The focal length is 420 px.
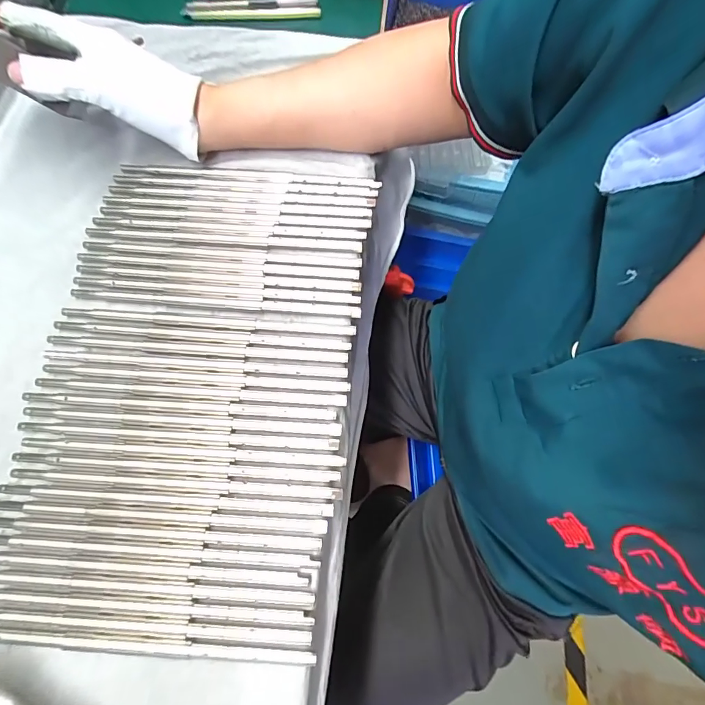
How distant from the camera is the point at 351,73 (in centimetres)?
31.0

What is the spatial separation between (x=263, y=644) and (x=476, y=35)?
1.326 ft

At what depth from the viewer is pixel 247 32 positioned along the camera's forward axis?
0.379m

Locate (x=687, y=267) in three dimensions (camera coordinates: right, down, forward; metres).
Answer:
(0.131, -0.033, 0.165)

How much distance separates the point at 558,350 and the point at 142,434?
0.258 meters

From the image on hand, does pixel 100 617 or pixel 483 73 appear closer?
pixel 100 617

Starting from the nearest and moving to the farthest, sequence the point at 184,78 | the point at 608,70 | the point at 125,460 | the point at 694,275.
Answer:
the point at 694,275 → the point at 608,70 → the point at 125,460 → the point at 184,78

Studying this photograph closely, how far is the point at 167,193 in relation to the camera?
334mm

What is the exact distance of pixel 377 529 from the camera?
1.998ft

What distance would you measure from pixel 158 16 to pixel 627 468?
0.585m

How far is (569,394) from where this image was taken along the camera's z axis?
7.80 inches

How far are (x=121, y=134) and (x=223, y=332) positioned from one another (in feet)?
0.635

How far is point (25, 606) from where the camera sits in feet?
0.814

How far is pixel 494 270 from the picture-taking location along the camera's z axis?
24.5 centimetres

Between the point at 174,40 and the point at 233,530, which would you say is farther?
the point at 174,40

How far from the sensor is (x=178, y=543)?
259 mm

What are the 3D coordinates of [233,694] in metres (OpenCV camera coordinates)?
(-0.068, 0.194, 0.239)

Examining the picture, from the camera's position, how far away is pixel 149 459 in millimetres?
274

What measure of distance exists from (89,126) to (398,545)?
0.512 m

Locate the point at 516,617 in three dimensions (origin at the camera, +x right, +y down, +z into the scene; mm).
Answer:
(158, 256, 406)

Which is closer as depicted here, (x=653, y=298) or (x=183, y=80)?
(x=653, y=298)

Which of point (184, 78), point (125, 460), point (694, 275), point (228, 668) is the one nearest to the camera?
point (694, 275)

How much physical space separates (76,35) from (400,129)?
0.746 feet
